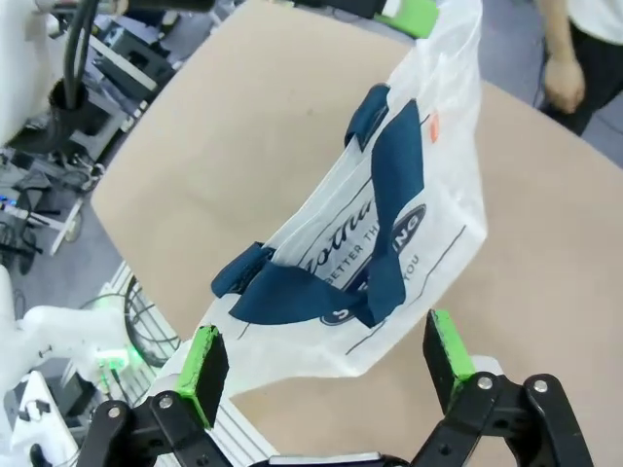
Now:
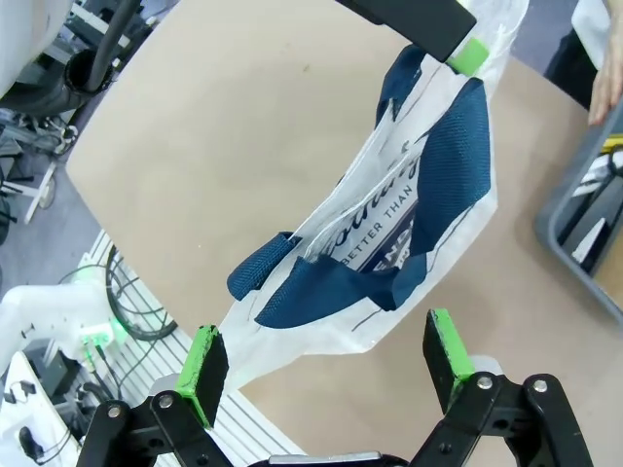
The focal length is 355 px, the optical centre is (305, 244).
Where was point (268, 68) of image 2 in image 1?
[276, 113]
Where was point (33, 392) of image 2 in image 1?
[48, 411]
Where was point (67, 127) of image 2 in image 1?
[95, 165]
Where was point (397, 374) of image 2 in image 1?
[391, 399]
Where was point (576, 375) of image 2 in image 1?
[571, 398]
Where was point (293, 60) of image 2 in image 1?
[298, 105]
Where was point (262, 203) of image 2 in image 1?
[267, 237]
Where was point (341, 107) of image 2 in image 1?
[340, 148]
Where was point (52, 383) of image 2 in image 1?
[66, 403]
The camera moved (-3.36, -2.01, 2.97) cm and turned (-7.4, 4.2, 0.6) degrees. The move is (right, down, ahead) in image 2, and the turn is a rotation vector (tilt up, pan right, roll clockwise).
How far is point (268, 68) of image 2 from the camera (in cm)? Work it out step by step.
In image 1: (276, 113)
Lens distortion: too large to triangulate
Depth by eye ~ 48.9 cm
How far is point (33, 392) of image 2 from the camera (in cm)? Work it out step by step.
In image 1: (48, 411)
Lens distortion: too large to triangulate
Depth by eye ~ 68.7 cm
